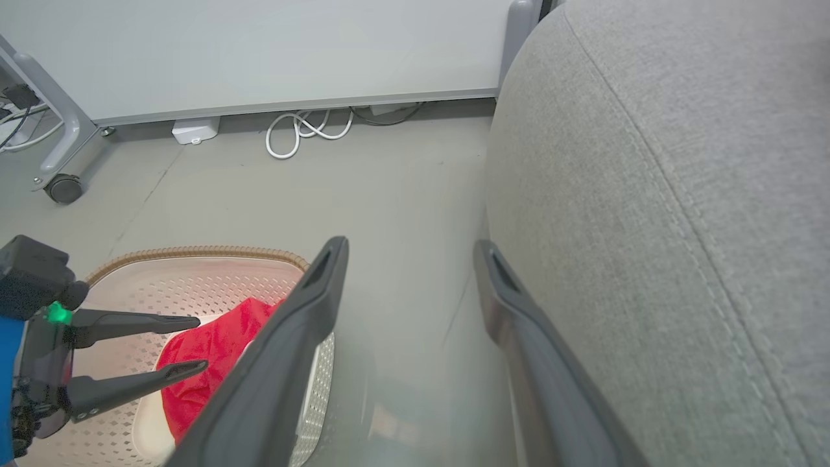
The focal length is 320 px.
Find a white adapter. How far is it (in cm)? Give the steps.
Pixel: (194, 130)
Opposite edges: (172, 133), (218, 129)
Size in pixels = √((218 - 172)² + (133 - 129)²) = 46 px
Actual size ≈ 10.1 cm
Distance from the camera = focal length × actual size / size in pixels = 320 × 10.1 / 46 = 70.3 cm
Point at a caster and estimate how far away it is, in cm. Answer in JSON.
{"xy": [61, 189], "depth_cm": 62.4}
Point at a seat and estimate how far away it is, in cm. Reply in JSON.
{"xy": [680, 194], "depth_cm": 13.4}
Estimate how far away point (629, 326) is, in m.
0.133
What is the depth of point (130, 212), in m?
0.618
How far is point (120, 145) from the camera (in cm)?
75.6
